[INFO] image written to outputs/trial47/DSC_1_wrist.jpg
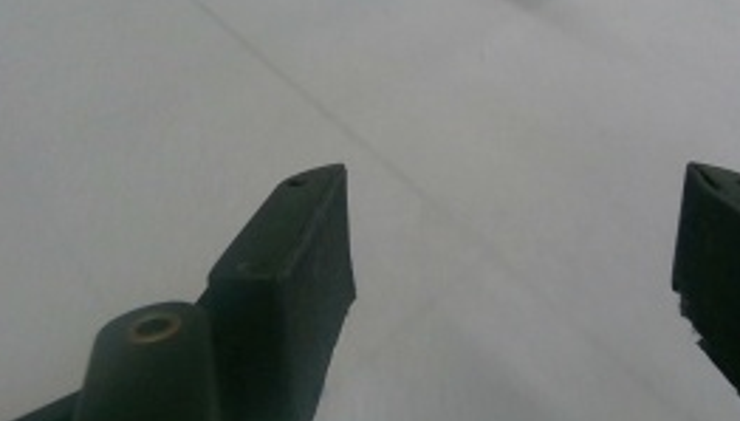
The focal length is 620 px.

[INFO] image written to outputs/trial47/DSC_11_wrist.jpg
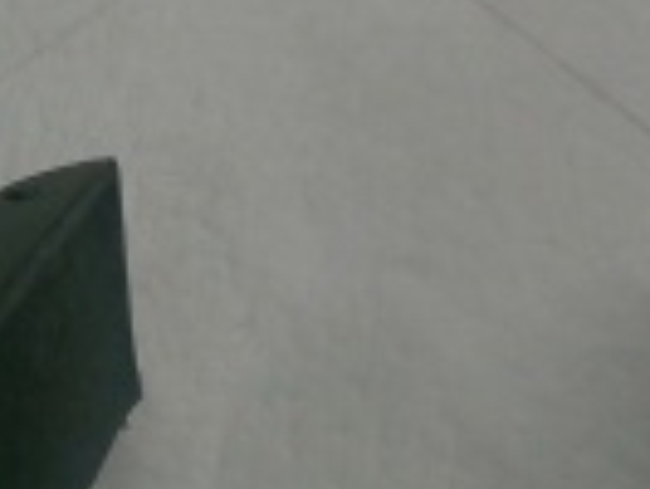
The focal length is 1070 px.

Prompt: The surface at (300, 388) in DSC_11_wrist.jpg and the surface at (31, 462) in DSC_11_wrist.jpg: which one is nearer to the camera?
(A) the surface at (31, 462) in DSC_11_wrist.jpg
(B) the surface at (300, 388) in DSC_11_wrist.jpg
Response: (A)

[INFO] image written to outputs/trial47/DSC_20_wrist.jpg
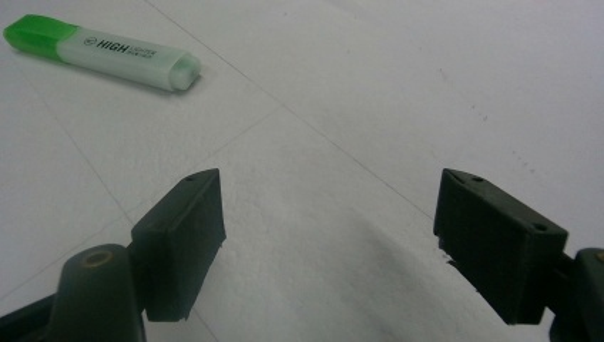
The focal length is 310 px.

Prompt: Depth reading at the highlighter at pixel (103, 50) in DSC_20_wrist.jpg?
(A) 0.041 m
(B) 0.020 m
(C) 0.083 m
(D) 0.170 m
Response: (D)

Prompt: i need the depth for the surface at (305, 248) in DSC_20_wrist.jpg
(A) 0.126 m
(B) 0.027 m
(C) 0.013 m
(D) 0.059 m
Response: (A)

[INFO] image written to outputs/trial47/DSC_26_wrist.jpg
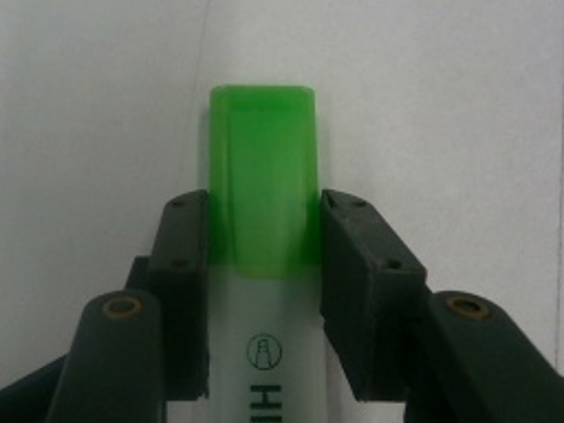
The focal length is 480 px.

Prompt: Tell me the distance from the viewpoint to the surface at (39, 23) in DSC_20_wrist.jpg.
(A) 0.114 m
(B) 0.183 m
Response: (B)

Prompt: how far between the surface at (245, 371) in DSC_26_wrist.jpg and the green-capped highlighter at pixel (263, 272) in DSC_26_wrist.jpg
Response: 0.017 m

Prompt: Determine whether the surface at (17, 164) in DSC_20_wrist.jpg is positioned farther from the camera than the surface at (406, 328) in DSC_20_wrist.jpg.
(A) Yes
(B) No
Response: (A)

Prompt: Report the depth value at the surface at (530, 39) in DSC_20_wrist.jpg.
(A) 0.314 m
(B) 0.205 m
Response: (B)

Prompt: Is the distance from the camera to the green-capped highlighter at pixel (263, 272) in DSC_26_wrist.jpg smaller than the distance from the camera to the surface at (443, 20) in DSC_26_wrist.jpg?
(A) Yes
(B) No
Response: (A)

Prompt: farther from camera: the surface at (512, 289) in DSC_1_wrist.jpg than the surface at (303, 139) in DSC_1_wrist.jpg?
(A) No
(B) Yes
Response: (A)

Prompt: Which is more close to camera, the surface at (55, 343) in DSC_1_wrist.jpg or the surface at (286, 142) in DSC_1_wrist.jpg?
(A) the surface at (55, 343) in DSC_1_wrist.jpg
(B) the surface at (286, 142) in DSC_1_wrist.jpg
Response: (A)

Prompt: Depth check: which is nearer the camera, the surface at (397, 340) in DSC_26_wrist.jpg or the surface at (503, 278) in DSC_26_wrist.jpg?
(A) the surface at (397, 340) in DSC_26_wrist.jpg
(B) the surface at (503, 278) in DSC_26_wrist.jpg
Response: (A)

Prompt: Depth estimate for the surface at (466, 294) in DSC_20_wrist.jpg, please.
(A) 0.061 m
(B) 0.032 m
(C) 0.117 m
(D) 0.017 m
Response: (C)

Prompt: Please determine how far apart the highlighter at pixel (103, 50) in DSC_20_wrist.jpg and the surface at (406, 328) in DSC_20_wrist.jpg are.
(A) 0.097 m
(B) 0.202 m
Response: (B)

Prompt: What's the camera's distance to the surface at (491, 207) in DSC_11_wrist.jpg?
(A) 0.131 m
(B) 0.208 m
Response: (A)

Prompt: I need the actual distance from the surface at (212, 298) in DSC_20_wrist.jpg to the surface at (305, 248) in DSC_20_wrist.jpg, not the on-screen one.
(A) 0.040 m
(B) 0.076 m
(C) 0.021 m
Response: (A)

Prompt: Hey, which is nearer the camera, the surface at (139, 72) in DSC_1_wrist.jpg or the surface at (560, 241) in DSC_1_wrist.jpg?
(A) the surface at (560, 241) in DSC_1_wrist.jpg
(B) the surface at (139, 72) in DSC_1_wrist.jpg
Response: (A)

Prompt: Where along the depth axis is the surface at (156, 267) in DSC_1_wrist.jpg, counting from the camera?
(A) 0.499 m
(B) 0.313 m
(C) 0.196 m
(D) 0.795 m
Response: (C)

